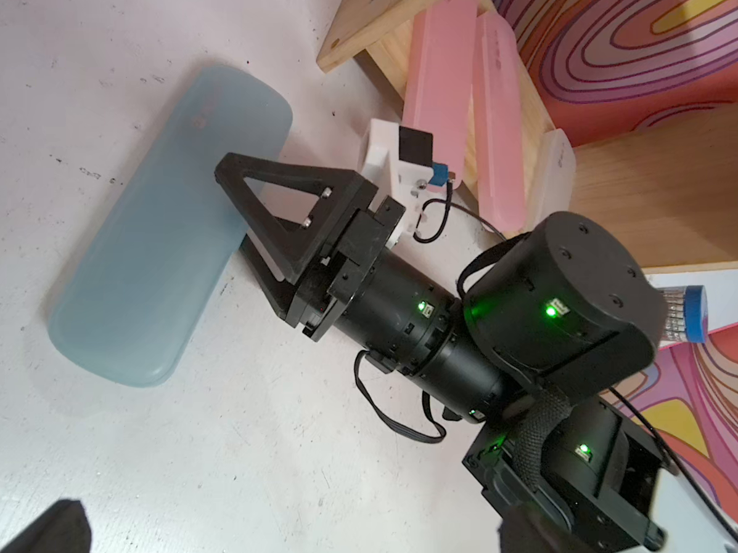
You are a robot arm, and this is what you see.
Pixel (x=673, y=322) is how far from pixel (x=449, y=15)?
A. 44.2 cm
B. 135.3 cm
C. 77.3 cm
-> A
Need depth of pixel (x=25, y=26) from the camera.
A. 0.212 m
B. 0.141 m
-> A
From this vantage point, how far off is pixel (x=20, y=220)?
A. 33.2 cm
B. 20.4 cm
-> B
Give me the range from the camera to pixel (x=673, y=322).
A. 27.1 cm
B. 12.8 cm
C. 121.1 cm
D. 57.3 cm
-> D
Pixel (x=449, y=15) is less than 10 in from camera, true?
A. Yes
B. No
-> B
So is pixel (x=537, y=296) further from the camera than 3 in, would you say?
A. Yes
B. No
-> A
